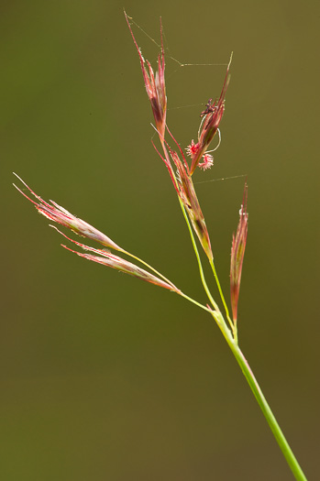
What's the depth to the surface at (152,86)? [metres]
About 0.062 m

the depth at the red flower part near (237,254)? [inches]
About 2.4 in

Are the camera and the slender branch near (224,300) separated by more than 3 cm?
Yes

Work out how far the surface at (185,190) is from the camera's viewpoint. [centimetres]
About 6.1 cm

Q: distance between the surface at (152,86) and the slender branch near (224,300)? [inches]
About 0.8 in

